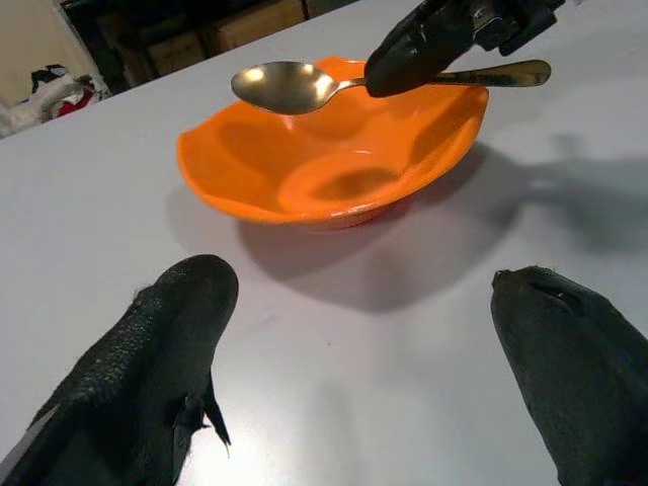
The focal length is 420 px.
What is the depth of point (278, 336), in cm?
22.4
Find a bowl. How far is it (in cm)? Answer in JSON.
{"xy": [327, 167], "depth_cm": 31.9}
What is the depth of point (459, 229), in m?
0.251
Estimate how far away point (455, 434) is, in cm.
16.9
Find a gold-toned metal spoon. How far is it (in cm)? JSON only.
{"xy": [281, 86], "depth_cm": 25.8}
